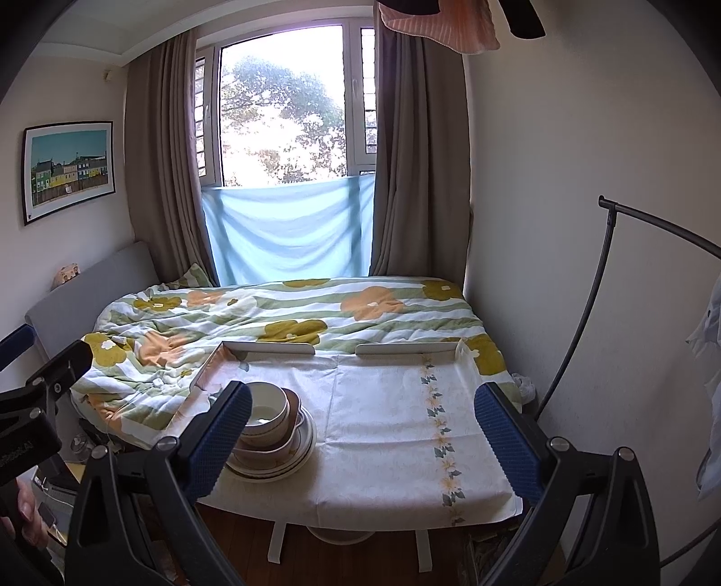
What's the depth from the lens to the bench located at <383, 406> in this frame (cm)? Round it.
52 centimetres
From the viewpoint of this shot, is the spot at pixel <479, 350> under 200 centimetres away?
Yes
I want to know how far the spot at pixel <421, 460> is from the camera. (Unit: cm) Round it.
40 centimetres
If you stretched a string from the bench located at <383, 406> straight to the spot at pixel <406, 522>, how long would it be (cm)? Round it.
24 centimetres
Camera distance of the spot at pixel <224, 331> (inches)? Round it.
44 inches
